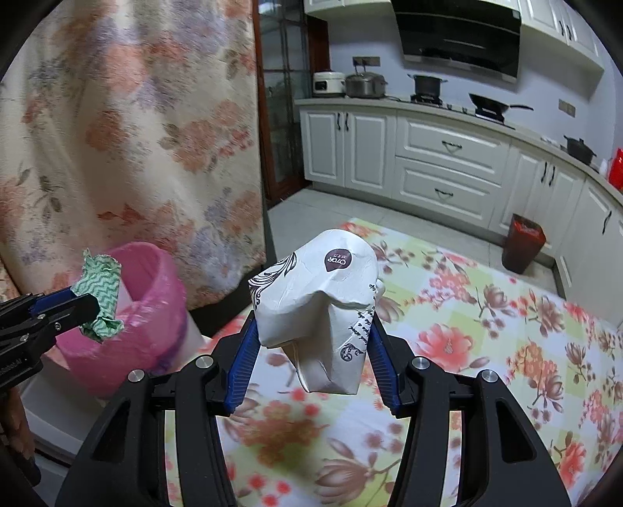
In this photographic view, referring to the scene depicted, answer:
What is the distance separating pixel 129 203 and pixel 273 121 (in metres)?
1.75

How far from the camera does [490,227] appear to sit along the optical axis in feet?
4.09

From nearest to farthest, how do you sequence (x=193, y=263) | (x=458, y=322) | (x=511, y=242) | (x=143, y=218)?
(x=458, y=322), (x=143, y=218), (x=193, y=263), (x=511, y=242)

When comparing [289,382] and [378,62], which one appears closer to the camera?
[289,382]

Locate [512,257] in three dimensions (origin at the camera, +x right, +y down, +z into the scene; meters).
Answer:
(1.212, 0.001, 1.091)

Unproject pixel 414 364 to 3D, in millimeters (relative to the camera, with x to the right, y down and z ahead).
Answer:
(36, 37, 73)

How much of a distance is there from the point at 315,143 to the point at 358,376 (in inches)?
72.87

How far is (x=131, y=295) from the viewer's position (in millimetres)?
377

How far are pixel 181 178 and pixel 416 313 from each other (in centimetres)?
46.4

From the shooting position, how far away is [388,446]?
0.546 feet

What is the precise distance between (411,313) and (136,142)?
1.591 feet

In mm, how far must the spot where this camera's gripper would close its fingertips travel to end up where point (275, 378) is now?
148

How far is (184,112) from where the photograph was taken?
13.61 inches

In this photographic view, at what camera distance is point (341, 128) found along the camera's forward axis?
1.51 m

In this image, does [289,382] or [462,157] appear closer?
[289,382]

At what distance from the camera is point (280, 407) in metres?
0.21

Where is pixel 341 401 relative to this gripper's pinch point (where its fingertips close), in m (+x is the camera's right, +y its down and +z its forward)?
(0.027, 0.108, 0.082)

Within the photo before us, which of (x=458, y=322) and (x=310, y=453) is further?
(x=458, y=322)

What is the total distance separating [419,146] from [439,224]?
0.56 metres

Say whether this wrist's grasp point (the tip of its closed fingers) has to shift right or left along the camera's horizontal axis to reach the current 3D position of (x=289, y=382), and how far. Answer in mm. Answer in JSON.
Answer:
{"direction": "left", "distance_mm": 26}

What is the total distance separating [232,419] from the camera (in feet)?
0.65

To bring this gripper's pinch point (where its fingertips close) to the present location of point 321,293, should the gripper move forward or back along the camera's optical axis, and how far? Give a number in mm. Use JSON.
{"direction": "back", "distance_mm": 29}

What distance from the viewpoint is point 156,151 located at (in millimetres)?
322

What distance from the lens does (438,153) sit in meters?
1.22

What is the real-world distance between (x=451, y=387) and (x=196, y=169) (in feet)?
1.68

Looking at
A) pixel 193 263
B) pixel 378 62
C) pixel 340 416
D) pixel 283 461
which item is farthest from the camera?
pixel 378 62

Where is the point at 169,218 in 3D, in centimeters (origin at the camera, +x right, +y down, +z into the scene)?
(-26.1, -7.1, 37.8)
